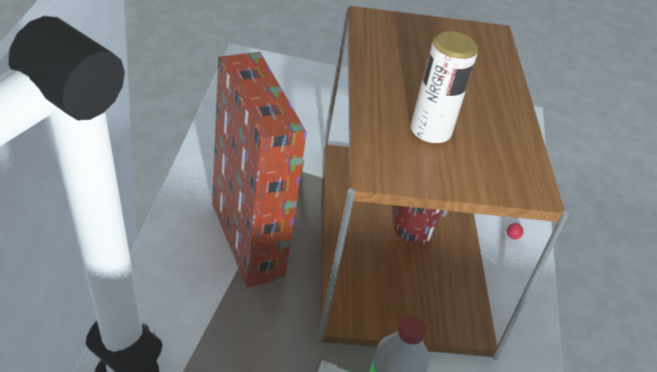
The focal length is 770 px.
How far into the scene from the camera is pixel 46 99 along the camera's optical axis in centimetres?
61.1

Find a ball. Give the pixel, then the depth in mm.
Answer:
(514, 231), 1262 mm

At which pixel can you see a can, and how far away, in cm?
[443, 86], 90.0 cm

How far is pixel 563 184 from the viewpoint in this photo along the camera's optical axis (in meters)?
2.599

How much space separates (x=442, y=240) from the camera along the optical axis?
1.235m

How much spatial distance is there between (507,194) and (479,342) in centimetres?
28.2

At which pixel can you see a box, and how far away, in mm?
(256, 166), 978 mm

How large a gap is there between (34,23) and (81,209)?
0.182 m

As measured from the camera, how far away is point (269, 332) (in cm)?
108.2

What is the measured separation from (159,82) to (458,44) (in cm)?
197.9

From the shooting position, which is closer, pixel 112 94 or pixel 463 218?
pixel 112 94

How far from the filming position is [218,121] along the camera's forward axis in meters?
1.115

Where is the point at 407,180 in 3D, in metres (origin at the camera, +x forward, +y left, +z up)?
(0.907, -0.092, 0.007)

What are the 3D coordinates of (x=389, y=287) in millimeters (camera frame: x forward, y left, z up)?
(1149, -90, -151)

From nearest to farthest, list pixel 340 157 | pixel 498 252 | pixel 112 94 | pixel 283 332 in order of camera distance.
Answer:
1. pixel 112 94
2. pixel 283 332
3. pixel 498 252
4. pixel 340 157

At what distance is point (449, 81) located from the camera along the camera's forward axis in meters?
0.894

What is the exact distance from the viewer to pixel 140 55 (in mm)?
2810

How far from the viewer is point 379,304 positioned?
3.686ft

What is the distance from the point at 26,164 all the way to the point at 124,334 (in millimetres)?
516

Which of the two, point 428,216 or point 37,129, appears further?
point 37,129
